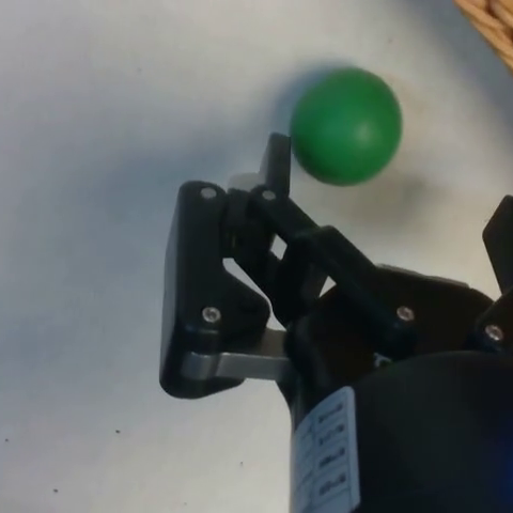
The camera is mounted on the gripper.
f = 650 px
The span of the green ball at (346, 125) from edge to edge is 4.4 cm.
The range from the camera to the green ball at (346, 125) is 23.2 cm.
